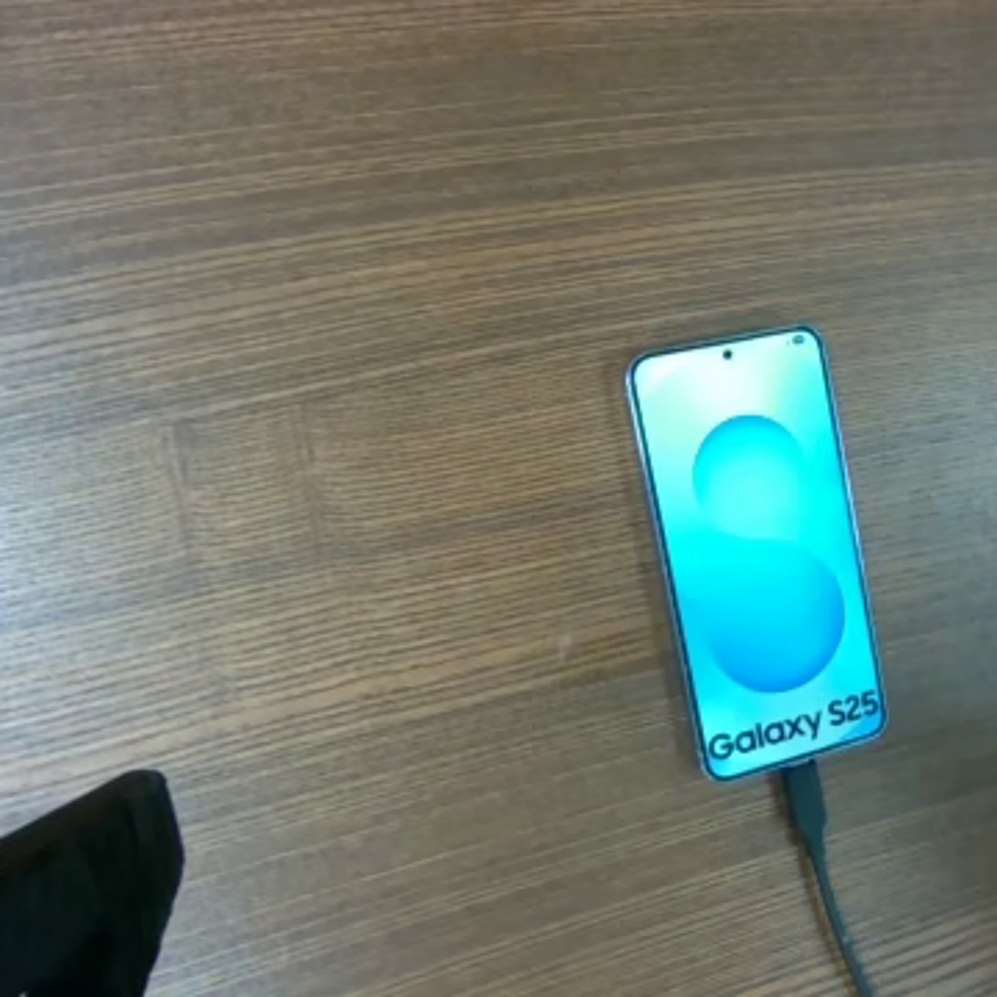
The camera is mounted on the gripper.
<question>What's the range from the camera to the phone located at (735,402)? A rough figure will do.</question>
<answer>~12 in</answer>
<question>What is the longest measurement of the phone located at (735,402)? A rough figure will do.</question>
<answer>~6 in</answer>
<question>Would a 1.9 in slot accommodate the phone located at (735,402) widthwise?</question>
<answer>no</answer>
